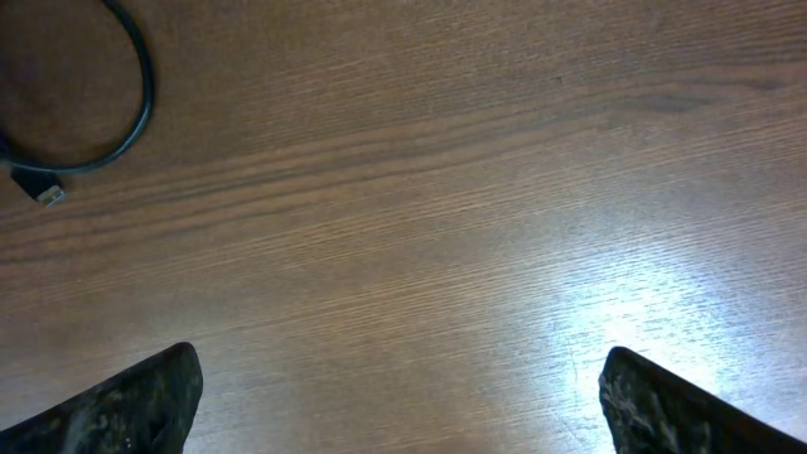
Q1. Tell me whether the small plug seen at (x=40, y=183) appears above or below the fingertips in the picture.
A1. above

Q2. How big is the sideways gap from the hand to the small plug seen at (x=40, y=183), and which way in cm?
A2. 21.8 centimeters left

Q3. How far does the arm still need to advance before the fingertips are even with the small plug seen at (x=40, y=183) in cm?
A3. approx. 16.0 centimeters

